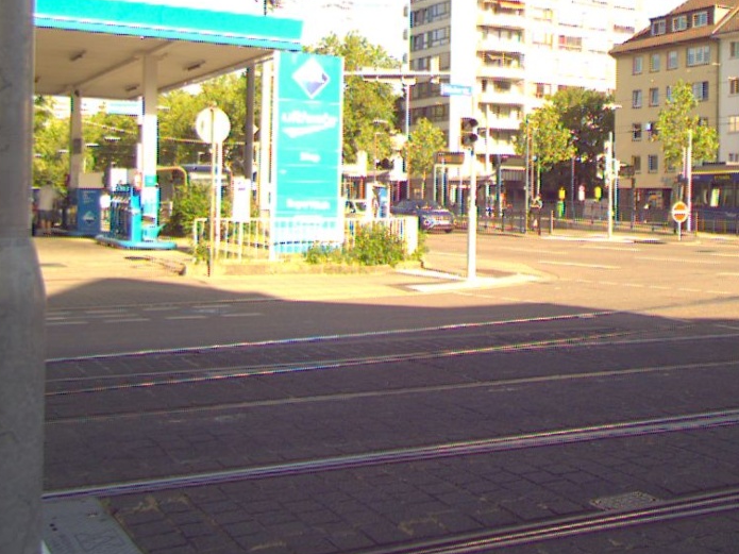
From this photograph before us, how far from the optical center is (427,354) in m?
8.83

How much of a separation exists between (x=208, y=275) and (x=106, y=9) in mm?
8090

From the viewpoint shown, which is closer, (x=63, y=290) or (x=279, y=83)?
(x=63, y=290)

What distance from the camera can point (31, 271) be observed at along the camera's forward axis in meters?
17.1

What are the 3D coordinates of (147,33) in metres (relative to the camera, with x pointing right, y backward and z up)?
(-5.05, -24.01, 5.35)

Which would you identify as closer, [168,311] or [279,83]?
[168,311]

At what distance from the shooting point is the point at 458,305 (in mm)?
12772

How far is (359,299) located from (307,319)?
291cm

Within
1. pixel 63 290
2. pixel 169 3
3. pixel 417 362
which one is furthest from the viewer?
pixel 169 3

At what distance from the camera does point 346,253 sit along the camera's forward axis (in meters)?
19.4

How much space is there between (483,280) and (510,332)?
7.33m

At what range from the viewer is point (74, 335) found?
10.1m

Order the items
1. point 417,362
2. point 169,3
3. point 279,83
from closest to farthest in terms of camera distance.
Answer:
point 417,362 < point 279,83 < point 169,3

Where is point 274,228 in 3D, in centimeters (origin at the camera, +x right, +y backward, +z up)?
(-175, -1981, 89)

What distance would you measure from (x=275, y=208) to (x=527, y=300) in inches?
289

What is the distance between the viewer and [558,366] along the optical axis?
8185 millimetres

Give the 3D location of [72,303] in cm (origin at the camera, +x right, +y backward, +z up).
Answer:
(-383, -1401, -31)

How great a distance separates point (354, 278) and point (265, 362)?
28.7ft

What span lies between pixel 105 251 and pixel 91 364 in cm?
1429

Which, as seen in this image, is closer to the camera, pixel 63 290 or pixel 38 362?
pixel 38 362

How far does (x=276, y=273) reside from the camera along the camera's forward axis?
1756cm

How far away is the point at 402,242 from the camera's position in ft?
68.9

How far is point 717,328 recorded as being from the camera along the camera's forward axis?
10780 millimetres
